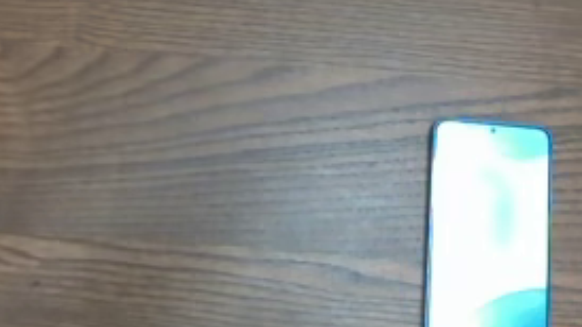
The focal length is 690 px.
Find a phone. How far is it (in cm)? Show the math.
Position in the image: (487, 272)
Edges: (428, 249), (549, 253)
Apparent size = sqrt((549 - 428)^2 + (253 - 249)^2) = 121 px
Physical size: about 7.5 cm
Depth = focal length * physical size / apparent size = 690 * 7.5 / 121 = 42.8 cm
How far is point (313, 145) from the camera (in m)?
0.436
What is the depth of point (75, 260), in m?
0.418
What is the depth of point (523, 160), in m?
0.431
